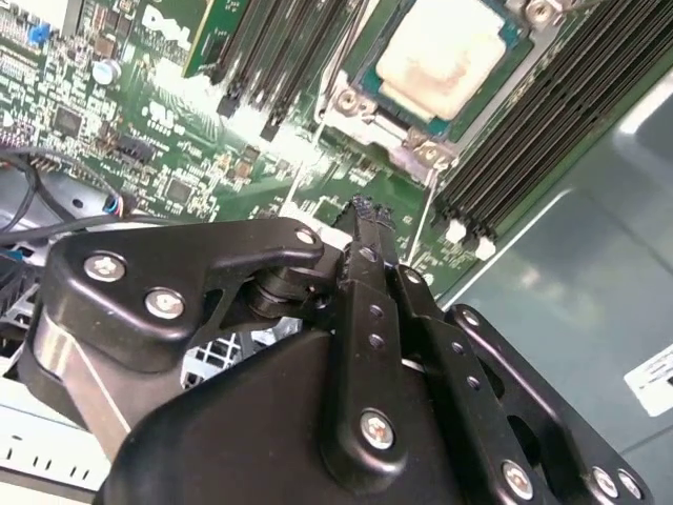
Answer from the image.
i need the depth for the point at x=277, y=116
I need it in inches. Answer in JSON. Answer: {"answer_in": 7.5}
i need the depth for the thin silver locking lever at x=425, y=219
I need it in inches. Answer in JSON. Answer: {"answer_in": 8.9}
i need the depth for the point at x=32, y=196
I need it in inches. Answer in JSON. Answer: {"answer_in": 8.3}
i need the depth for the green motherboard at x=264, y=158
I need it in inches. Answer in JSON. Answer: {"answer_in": 8.1}
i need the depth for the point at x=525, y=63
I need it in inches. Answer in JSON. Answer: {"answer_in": 7.0}
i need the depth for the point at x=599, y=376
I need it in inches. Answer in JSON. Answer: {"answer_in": 6.0}
